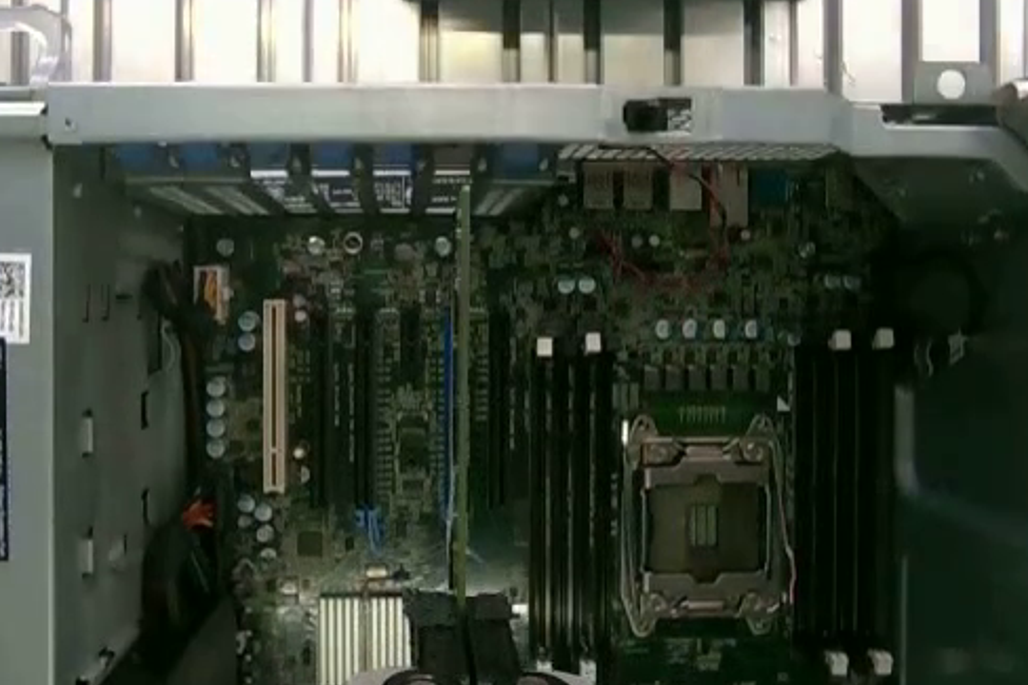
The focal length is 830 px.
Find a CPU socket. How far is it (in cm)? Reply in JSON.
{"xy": [702, 500], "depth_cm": 38.3}
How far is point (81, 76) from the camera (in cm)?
39.6
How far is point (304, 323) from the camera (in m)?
0.379
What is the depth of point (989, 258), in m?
0.326
